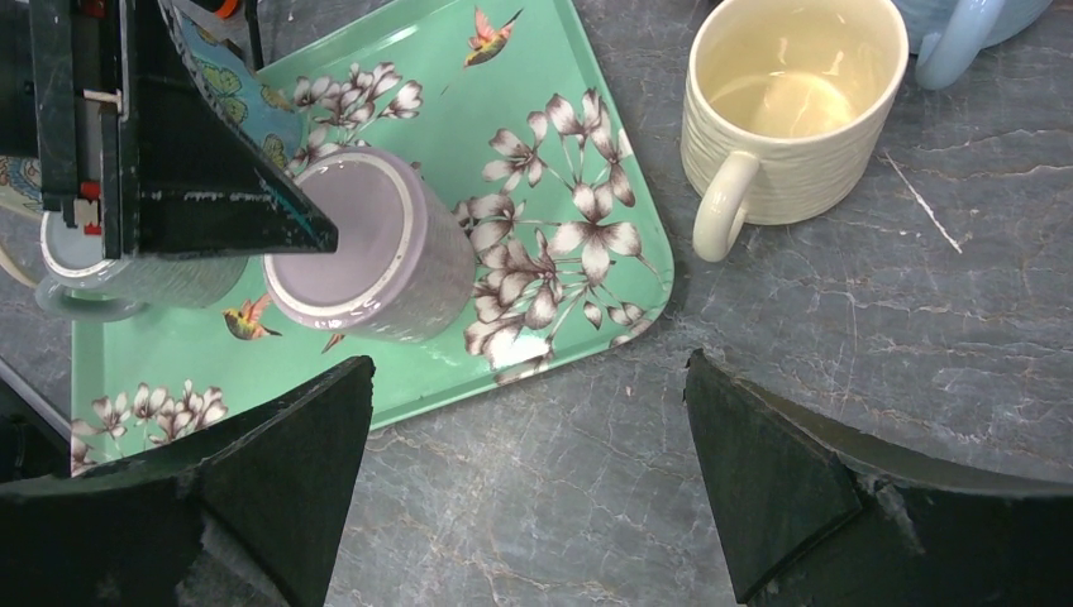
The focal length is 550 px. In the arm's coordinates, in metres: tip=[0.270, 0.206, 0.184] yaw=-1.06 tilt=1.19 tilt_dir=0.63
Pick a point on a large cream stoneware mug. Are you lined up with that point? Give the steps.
Large cream stoneware mug: at (795, 60)
Where the gripper would land if lowered vertically: (617, 416)
Error right in the image ≈ 0.110 m
Error up in the image ≈ 0.184 m
Image right, in the arm's axes = (cos(yaw), sin(yaw)) = (cos(-1.06), sin(-1.06)) = (0.489, -0.872)
Image up, in the arm's axes = (-sin(yaw), cos(yaw)) = (0.872, 0.489)
Move = error right · image right + error up · image up = 0.110 · (0.489, -0.872) + 0.184 · (0.872, 0.489) = (0.214, -0.006) m
Goal = tip + move = (0.270, 0.206) + (0.214, -0.006) = (0.484, 0.200) m
Distance to move = √(0.214² + (-0.006)²) = 0.214 m
Lined up (within 0.02 m)? 0.214 ≥ 0.02, so no
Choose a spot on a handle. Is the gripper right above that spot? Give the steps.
Handle: at (720, 214)
Where the gripper would land if lowered vertically: (617, 416)
Error right in the image ≈ 0.061 m
Error up in the image ≈ 0.084 m
Image right, in the arm's axes = (cos(yaw), sin(yaw)) = (cos(-1.06), sin(-1.06)) = (0.489, -0.872)
Image up, in the arm's axes = (-sin(yaw), cos(yaw)) = (0.872, 0.489)
Move = error right · image right + error up · image up = 0.061 · (0.489, -0.872) + 0.084 · (0.872, 0.489) = (0.103, -0.012) m
Goal = tip + move = (0.270, 0.206) + (0.103, -0.012) = (0.373, 0.194) m
Distance to move = √(0.103² + (-0.012)²) = 0.104 m
Lined up (within 0.02 m)? 0.104 ≥ 0.02, so no
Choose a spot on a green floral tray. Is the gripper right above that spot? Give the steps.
Green floral tray: at (511, 139)
Where the gripper would land if lowered vertically: (617, 416)
Error right in the image ≈ -0.062 m
Error up in the image ≈ 0.184 m
Image right, in the arm's axes = (cos(yaw), sin(yaw)) = (cos(-1.06), sin(-1.06)) = (0.489, -0.872)
Image up, in the arm's axes = (-sin(yaw), cos(yaw)) = (0.872, 0.489)
Move = error right · image right + error up · image up = -0.062 · (0.489, -0.872) + 0.184 · (0.872, 0.489) = (0.130, 0.144) m
Goal = tip + move = (0.270, 0.206) + (0.130, 0.144) = (0.400, 0.350) m
Distance to move = √(0.130² + 0.144²) = 0.194 m
Lined up (within 0.02 m)? 0.194 ≥ 0.02, so no
